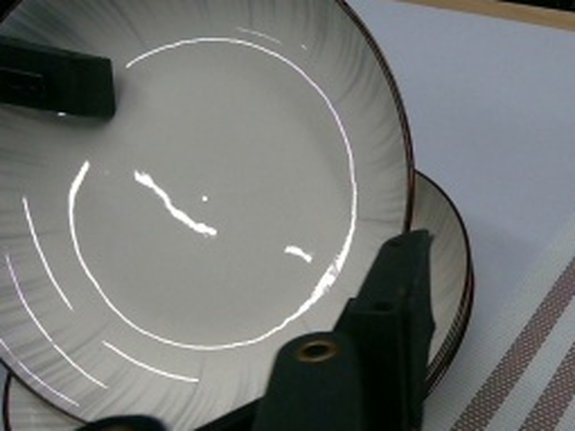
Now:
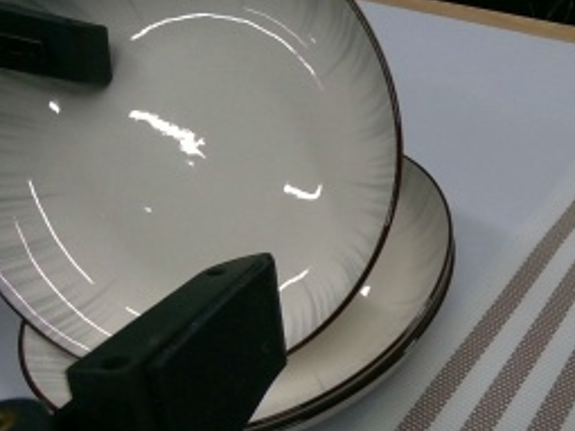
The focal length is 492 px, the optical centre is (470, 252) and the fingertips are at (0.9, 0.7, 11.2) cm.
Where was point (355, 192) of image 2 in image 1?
[365, 228]
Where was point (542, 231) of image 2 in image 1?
out of view
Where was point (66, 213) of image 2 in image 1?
[62, 252]
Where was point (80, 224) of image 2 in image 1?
[75, 264]
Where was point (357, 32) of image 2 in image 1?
[366, 53]
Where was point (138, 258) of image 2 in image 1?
[133, 300]
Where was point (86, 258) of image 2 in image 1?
[80, 299]
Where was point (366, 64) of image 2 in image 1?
[377, 88]
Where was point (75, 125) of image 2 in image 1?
[75, 160]
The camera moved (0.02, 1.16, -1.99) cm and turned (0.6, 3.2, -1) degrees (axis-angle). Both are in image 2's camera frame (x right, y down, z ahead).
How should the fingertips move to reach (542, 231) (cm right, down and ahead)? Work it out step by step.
Match in image 1: out of view, so can't triangulate
Depth by eye ≈ 27.7 cm
Right of the camera = (x - centre x) · depth / focal length = (542 - 470) · 27.7 / 492 = 4.1 cm
Down from the camera = (y - centre y) · depth / focal length = (231 - 252) · 27.7 / 492 = -1.2 cm
From the fingertips = (right, down, depth) - fingertips = (4.1, -1.2, 27.7) - (0.9, 0.7, 11.2) = (3.2, -1.9, 16.5) cm
If I closed now, would that point be between the fingertips? no
